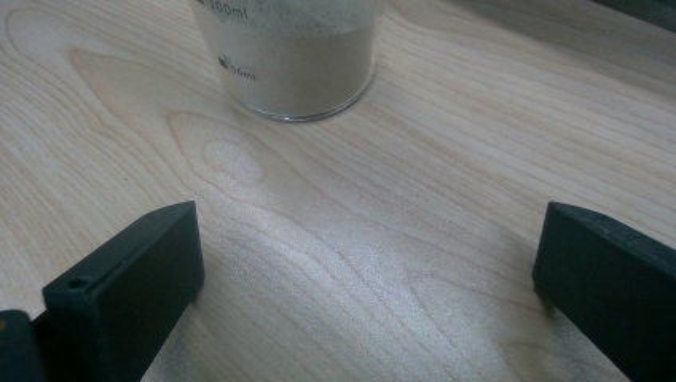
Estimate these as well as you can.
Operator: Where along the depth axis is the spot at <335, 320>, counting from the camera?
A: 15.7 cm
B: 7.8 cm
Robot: B
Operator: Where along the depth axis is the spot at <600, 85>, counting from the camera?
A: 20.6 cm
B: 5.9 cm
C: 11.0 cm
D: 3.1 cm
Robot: C
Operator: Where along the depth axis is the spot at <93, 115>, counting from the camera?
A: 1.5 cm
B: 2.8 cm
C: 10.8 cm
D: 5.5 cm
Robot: C
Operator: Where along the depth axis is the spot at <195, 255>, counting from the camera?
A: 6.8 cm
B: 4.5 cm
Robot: A
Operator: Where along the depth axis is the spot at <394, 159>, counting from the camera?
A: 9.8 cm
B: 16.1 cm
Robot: A
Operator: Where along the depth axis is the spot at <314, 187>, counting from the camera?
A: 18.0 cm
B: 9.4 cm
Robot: B
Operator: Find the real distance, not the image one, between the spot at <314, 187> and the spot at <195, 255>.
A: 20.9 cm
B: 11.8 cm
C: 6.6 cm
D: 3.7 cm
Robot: D
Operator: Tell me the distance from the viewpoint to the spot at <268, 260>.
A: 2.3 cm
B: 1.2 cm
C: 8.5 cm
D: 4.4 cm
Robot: C
